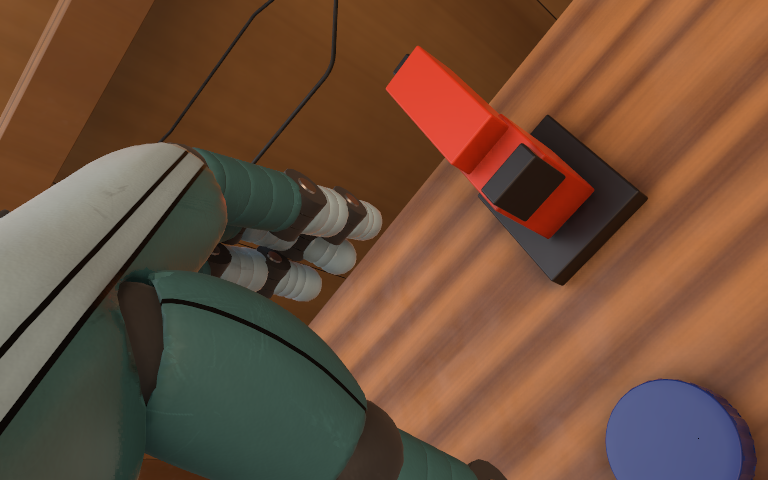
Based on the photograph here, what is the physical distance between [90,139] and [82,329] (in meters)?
1.323

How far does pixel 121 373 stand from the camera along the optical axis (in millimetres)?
69

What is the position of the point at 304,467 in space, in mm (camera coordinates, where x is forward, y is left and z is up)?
(85, 11, -31)

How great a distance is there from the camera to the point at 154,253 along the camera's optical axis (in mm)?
88

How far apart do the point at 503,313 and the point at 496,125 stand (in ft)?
0.531

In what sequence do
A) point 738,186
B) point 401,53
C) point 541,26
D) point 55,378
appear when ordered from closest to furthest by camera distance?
point 55,378 → point 738,186 → point 401,53 → point 541,26

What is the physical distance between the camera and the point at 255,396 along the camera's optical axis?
0.079m

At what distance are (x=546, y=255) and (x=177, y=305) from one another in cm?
42.9

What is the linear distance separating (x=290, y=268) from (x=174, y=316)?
0.110m

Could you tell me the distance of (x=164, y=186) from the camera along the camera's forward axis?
3.92 inches

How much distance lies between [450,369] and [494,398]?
0.172 feet

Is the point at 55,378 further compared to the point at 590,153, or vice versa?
the point at 590,153

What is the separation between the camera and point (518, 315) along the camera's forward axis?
503 millimetres

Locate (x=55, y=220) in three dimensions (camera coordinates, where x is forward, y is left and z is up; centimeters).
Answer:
(8.0, 4.3, 0.3)

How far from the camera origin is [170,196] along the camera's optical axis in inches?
3.88

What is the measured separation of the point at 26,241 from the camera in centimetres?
7.3

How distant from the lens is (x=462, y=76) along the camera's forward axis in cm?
152.0

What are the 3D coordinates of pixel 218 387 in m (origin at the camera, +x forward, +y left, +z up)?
(0.077, 0.021, -0.018)

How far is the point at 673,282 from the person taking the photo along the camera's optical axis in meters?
0.423

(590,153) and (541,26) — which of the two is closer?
(590,153)

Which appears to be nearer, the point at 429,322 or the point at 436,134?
the point at 436,134

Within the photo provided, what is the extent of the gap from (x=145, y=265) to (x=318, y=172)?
1460 millimetres

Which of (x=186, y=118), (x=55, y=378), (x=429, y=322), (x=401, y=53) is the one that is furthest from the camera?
(x=401, y=53)
